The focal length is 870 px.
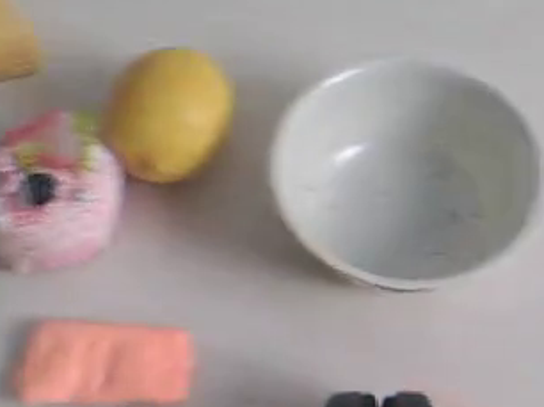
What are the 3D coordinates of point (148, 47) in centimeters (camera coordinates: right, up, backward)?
(-7.0, 8.9, -51.5)

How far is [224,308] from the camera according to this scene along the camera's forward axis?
1.402 feet

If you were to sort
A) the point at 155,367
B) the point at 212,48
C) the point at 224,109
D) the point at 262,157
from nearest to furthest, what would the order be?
the point at 155,367 → the point at 224,109 → the point at 262,157 → the point at 212,48

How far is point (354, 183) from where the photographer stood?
1.478 feet

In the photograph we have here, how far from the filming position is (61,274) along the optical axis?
43.8 cm

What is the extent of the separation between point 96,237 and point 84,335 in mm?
46

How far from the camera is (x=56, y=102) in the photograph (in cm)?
49.4

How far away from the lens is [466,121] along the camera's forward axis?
438 millimetres

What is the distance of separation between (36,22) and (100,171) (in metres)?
0.145

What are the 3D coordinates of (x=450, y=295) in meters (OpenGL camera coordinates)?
(0.089, -0.046, -0.430)

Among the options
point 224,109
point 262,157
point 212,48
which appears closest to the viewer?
point 224,109

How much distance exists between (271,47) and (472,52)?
119mm

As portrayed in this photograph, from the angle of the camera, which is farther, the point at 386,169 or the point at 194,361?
the point at 386,169

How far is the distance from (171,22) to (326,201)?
15.8 centimetres

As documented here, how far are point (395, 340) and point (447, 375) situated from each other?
3.0 cm

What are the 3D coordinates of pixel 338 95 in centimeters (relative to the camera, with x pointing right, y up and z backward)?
(3.3, 5.4, -43.8)

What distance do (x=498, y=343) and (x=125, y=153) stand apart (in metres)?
0.201

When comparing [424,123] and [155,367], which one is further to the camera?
[424,123]

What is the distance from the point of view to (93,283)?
43.5 cm

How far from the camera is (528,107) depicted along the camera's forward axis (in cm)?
49.2

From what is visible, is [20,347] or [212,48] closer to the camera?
[20,347]

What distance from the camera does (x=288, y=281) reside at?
1.426 ft

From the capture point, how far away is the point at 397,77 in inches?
17.48
